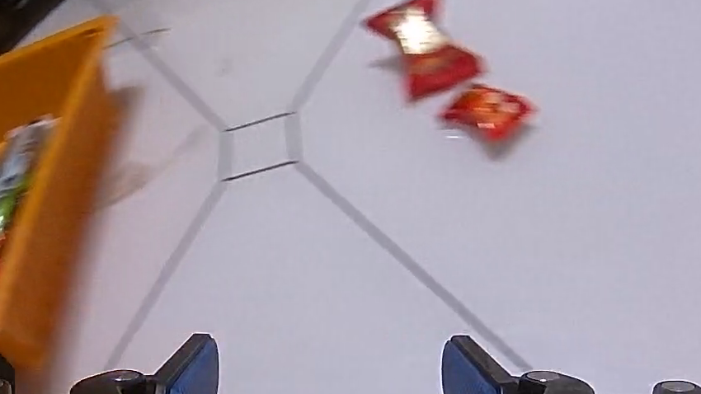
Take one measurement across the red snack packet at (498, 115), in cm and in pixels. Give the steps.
Real size ≈ 3.8 cm
Edges: (458, 96), (521, 126)
Size in the image = √((521 − 458)² + (126 − 96)²) = 70 px
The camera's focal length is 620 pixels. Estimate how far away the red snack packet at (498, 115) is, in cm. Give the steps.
Depth = focal length × real size / size in the image = 620 × 3.8 / 70 = 33.7 cm
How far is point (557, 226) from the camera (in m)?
0.283
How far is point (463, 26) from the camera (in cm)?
40.4
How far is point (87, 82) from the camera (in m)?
0.367
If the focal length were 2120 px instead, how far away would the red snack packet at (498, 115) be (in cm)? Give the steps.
Depth = focal length × real size / size in the image = 2120 × 3.8 / 70 = 115.1 cm
